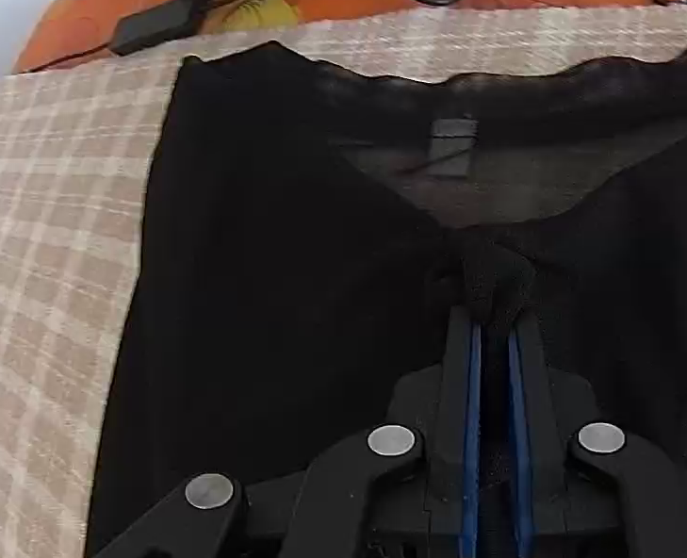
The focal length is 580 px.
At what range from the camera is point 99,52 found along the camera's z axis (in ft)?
1.034

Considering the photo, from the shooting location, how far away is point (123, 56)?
0.960ft

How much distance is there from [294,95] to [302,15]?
0.051 metres

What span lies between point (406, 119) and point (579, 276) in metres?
0.078

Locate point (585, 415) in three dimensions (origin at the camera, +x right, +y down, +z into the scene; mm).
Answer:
(36, 22, 83)

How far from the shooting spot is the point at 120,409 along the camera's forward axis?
0.635 ft

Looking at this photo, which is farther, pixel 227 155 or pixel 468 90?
pixel 227 155

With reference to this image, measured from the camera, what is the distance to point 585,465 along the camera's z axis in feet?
0.230

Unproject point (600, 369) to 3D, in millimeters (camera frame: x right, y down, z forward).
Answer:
(55, 21, 119)

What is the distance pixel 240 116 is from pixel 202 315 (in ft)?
0.236

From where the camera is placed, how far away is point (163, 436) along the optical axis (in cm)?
17.0

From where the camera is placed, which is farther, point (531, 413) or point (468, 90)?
point (468, 90)

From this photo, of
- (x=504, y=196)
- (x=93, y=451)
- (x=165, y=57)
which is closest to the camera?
(x=504, y=196)

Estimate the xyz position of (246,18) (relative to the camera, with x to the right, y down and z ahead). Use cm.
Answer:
(-4.9, -11.6, 24.7)

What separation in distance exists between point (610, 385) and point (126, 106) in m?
0.250

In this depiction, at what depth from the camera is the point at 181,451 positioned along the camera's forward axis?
0.544 ft

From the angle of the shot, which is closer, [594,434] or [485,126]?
[594,434]

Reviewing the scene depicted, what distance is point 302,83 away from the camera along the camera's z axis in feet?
0.663

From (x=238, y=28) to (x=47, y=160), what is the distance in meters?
0.142

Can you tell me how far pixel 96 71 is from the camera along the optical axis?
30.2cm

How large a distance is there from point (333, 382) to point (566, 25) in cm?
12.9

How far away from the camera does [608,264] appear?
0.415ft

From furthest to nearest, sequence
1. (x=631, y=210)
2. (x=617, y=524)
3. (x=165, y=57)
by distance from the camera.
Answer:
(x=165, y=57) > (x=631, y=210) > (x=617, y=524)
